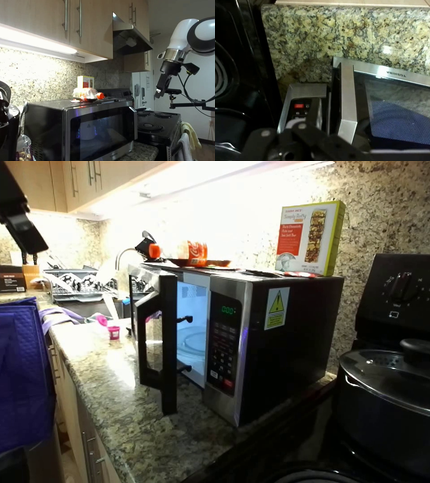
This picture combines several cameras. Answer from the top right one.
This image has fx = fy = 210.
foreground pick, pixel (297, 63) vs pixel (309, 125): pixel (309, 125)
depth at the microwave near (399, 104): 46.8 cm
camera depth of pixel (293, 19): 45.5 cm
spatial distance pixel (332, 55) to the microwave near (399, 104): 19.8 cm
range pixel (309, 125) to pixel (231, 3): 34.4 cm
Distance (pixel (288, 37), pixel (287, 87)): 15.1 cm
dist pixel (293, 19) to pixel (297, 63): 11.2 cm
